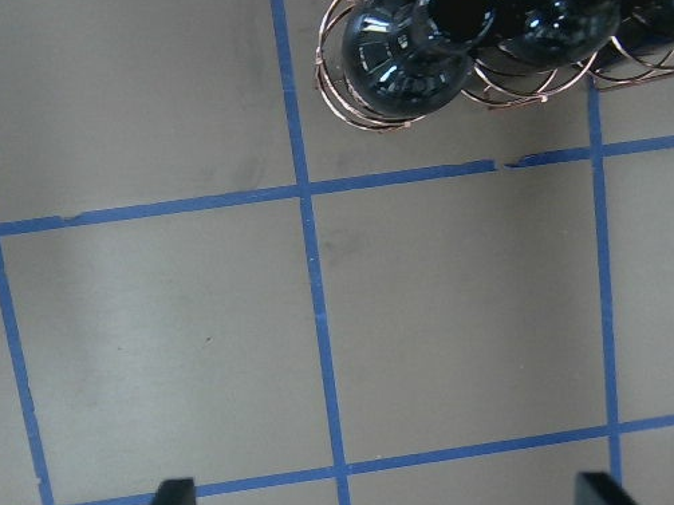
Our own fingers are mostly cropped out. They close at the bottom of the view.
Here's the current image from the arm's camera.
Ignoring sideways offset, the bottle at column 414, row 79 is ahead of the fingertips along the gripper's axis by 176 mm.
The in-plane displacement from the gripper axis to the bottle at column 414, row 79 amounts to 29 mm to the right and 138 mm up.
